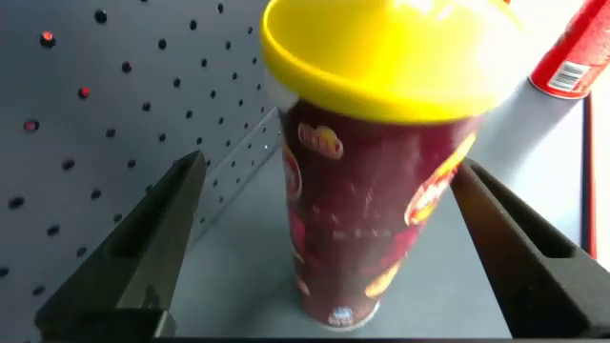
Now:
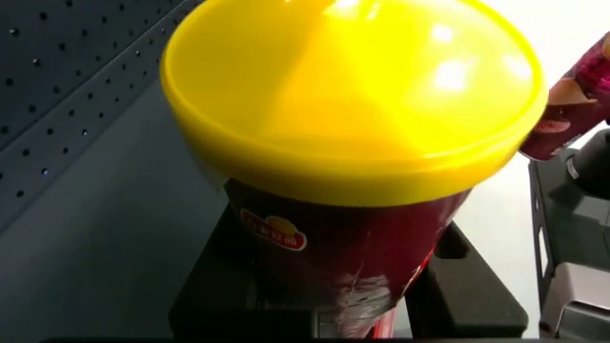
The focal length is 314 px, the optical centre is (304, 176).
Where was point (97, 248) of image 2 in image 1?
[265, 288]
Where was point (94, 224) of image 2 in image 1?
[261, 261]
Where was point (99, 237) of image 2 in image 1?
[266, 277]
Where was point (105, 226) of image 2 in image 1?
[270, 265]
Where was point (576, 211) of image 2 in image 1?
out of view
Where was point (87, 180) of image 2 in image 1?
[251, 213]
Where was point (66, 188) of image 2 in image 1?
[233, 218]
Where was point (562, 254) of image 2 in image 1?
out of view
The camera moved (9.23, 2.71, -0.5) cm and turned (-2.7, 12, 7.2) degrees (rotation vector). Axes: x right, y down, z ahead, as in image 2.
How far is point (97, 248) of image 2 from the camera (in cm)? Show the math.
Same point in image 1: (265, 288)
Lens distortion: small
Without the rotation = (265, 288) rotated by (2.7, -12, -7.2) degrees = (211, 284)
Shift in x = 211 - 97 = 114 px
Pixels from centre = 211 - 304 = -93 px
Depth = (focal length * move right - pixels from centre * move ahead) / shift = (314 * 9.23 - (-93) * (-0.5)) / 114 = (2898.22 - 46.5) / 114 = 2851.72 / 114 = 25.0 cm
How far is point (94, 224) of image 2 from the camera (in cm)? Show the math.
Same point in image 1: (261, 261)
Lens distortion: small
Without the rotation = (261, 261) rotated by (2.7, -12, -7.2) degrees = (203, 258)
Shift in x = 203 - 94 = 109 px
Pixels from centre = 203 - 304 = -101 px
Depth = (focal length * move right - pixels from centre * move ahead) / shift = (314 * 9.23 - (-101) * (-0.5)) / 109 = (2898.22 - 50.5) / 109 = 2847.72 / 109 = 26.1 cm
